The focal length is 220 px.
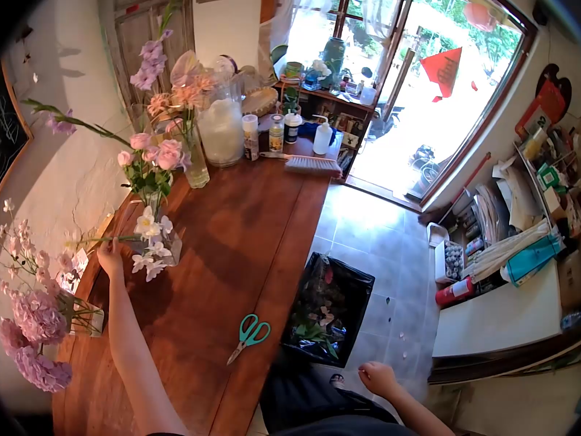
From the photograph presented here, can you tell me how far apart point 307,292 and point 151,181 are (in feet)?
3.18

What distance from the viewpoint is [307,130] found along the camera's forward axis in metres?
1.16

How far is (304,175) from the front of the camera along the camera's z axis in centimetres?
98.9

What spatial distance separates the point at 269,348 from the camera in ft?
2.01

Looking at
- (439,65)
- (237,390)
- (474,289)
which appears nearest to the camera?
(237,390)

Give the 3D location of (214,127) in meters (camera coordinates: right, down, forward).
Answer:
(-0.311, -0.373, 0.824)

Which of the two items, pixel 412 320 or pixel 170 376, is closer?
pixel 170 376

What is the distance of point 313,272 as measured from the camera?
1.09 m

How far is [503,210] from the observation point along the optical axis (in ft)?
3.25

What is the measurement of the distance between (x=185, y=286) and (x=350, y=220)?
141.5 centimetres

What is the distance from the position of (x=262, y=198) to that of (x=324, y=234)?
0.92 meters

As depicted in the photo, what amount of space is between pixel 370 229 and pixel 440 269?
0.69 meters

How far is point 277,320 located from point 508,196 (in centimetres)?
154.7

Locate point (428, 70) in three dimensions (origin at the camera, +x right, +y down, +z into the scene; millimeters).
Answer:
(858, -952, 983)

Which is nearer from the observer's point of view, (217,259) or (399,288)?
(217,259)

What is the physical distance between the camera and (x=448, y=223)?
1.70m

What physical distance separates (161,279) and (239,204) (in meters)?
0.44

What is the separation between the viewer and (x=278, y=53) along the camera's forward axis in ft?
4.22

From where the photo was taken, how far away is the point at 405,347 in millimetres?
1230

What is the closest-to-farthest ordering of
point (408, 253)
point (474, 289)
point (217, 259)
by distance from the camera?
1. point (217, 259)
2. point (474, 289)
3. point (408, 253)

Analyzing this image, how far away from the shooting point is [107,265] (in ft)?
1.38

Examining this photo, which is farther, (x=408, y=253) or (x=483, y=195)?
(x=408, y=253)

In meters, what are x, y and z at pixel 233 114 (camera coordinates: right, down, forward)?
(-0.234, -0.428, 0.829)
